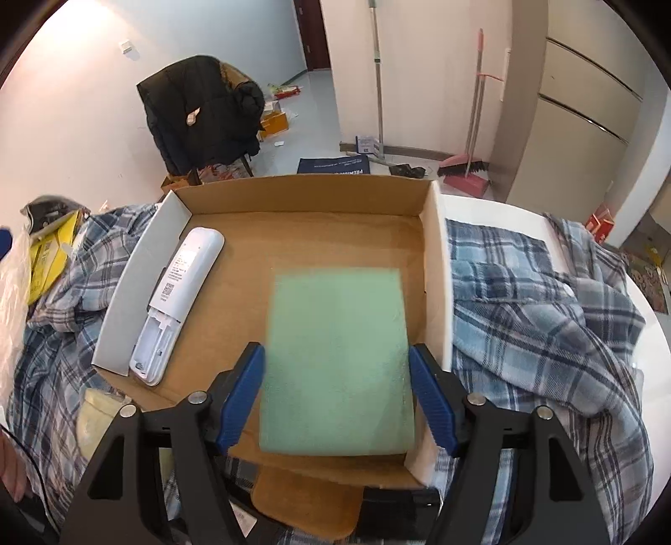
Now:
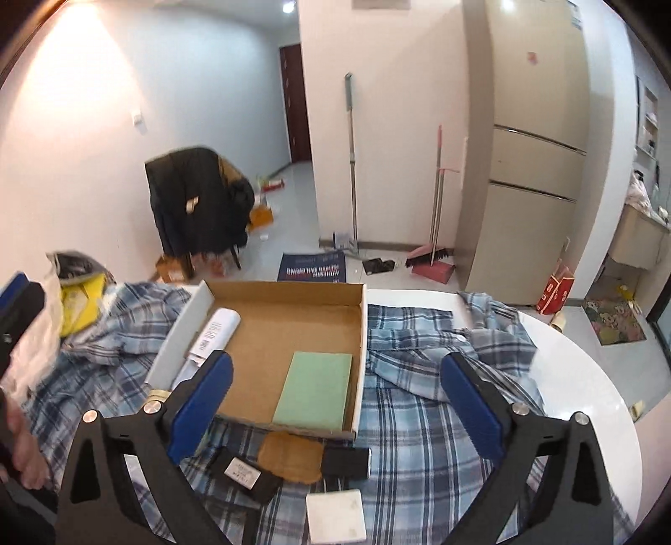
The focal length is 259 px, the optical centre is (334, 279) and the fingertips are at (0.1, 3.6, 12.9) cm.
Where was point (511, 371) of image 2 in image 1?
[621, 354]
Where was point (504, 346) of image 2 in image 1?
[618, 314]
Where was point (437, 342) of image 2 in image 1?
[542, 294]
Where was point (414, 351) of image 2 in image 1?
[511, 307]
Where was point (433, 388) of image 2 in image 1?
[534, 375]
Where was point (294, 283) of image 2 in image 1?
[313, 177]
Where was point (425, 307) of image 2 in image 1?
[510, 229]
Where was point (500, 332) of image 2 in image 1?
[613, 290]
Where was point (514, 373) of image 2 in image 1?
[624, 358]
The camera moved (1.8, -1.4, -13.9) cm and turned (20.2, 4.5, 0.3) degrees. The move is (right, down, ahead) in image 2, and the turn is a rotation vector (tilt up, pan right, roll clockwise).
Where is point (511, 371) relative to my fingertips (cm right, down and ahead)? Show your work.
Match in image 1: (621, 354)
Lens distortion: too large to triangulate
Depth by eye ≈ 22.3 cm
Right of the camera ≈ 19.5 cm
Down from the camera ≈ 10.1 cm
Offset = (right, down, depth) - fingertips = (19.5, 10.1, 22.3) - (0.1, 3.6, 12.9) = (19.4, 6.5, 9.4) cm
If I closed now, would that point be between the fingertips? no
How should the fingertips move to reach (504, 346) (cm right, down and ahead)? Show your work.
Match in image 1: (618, 314)
Lens distortion: too large to triangulate
Depth by eye ≈ 24.3 cm
Right of the camera ≈ 19.6 cm
Down from the camera ≈ 7.6 cm
Offset = (right, down, depth) - fingertips = (19.6, 7.6, 24.3) - (0.1, 3.6, 12.9) = (19.5, 4.0, 11.4) cm
If I closed now, would that point be between the fingertips? no
